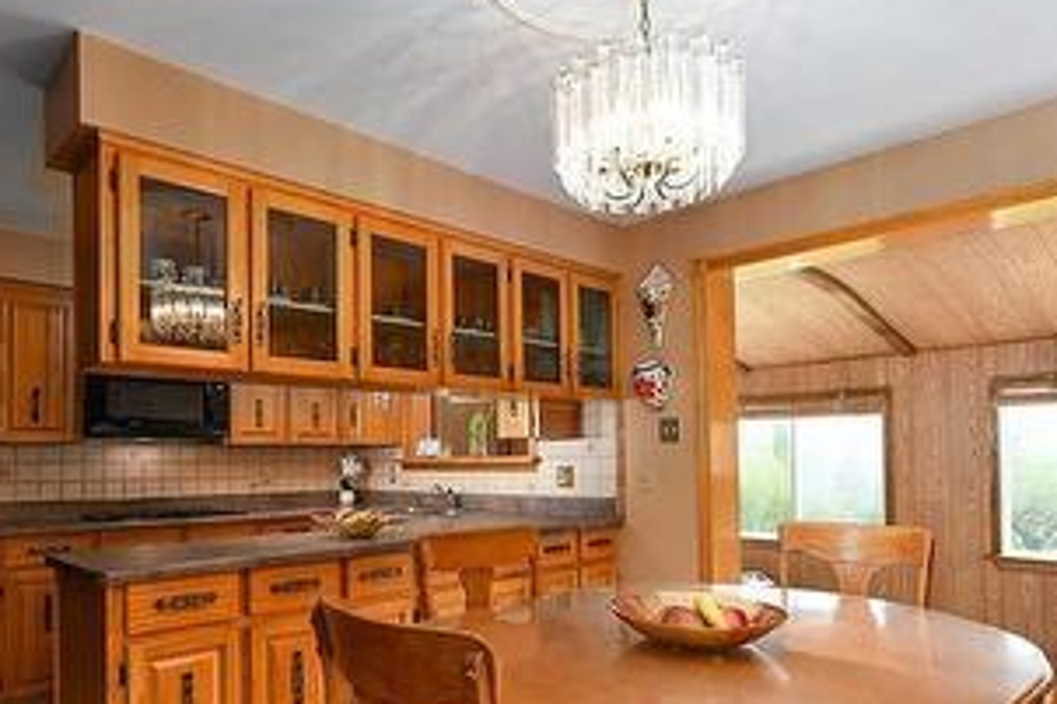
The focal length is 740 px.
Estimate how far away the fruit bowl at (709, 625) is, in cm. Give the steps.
Endpoints: (614, 615), (787, 615)
Actual span ≈ 36.0 cm
Span in pixels = 787 − 614 = 173 px
Distance from the camera = focal length × actual span / span in pixels = 740 × 36.0 / 173 = 154.0 cm
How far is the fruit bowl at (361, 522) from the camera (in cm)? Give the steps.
Endpoints: (312, 526), (400, 521)
Actual span ≈ 33.4 cm
Span in pixels = √((400 − 312)² + (526 − 521)²) = 88 px
Distance from the camera = focal length × actual span / span in pixels = 740 × 33.4 / 88 = 280.9 cm
